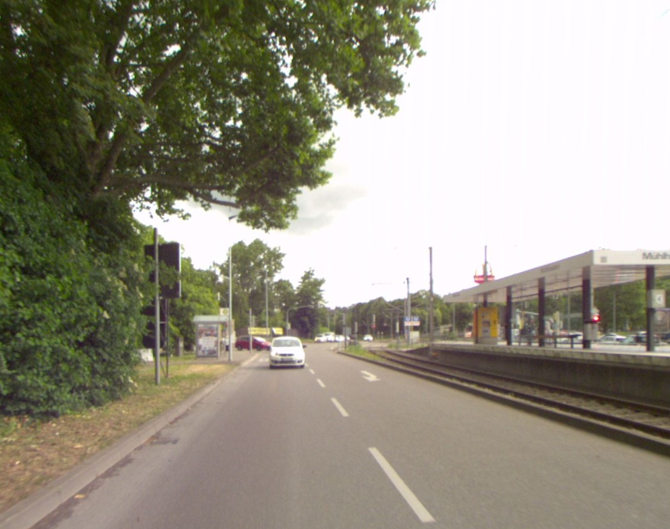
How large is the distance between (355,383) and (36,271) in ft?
39.0

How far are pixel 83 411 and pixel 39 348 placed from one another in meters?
2.36

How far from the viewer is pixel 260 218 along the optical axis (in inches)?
785

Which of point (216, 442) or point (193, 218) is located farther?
point (193, 218)

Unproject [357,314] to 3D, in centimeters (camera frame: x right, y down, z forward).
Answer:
(192, 503, 5595)

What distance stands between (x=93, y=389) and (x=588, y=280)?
16.7m

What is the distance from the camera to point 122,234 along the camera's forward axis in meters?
12.8

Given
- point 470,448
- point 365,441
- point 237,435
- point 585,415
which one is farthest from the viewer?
point 585,415

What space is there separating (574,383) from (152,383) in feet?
43.1

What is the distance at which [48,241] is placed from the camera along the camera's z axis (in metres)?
8.94

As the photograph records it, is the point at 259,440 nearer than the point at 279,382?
Yes

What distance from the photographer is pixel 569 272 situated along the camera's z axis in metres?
17.8

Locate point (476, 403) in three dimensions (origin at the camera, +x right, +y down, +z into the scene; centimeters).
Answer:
(308, 312, 1274)

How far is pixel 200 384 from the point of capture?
55.8 feet

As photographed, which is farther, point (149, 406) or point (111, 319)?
point (149, 406)

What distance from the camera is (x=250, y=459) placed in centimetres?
742

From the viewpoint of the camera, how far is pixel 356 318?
55740mm

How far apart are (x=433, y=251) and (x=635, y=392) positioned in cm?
2407

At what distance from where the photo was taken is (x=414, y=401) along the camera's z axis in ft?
43.2

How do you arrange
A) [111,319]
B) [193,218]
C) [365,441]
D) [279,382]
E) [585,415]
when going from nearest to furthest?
[365,441] → [111,319] → [585,415] → [279,382] → [193,218]

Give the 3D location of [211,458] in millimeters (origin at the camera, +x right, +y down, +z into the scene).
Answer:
(-1733, 2690, 7543)

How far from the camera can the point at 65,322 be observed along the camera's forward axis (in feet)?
29.0

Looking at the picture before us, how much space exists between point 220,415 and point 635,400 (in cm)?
1012
